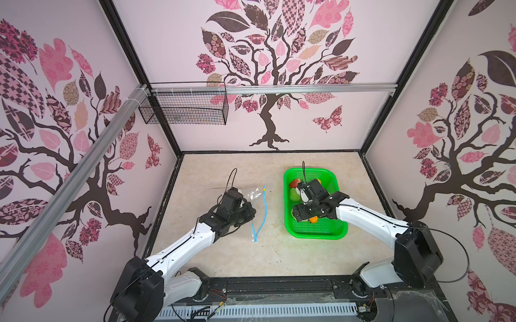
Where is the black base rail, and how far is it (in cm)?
(402, 297), 73.9 cm
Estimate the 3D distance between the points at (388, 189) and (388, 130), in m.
0.33
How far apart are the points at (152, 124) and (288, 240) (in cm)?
81.7
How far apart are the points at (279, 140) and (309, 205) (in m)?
0.58
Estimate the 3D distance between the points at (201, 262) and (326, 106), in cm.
98.4
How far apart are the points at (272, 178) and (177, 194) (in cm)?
52.4
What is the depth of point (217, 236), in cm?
59.5
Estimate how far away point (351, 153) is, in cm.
124.0
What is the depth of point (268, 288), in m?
0.77
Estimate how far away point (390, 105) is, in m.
0.99
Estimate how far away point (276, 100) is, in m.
1.02
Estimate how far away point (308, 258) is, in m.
0.84
